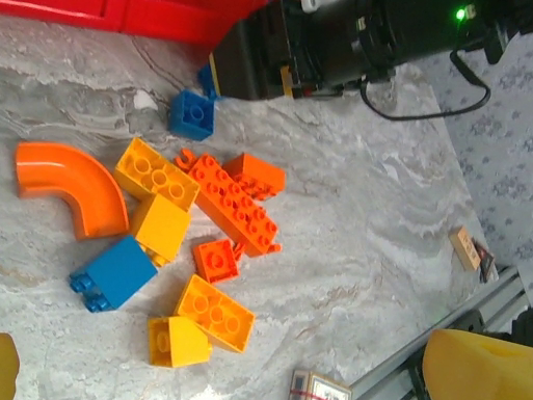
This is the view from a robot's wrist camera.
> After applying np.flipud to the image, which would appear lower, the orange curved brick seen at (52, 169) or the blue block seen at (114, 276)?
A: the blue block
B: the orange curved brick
B: the orange curved brick
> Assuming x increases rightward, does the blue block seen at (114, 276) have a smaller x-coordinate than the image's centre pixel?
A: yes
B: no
A: yes
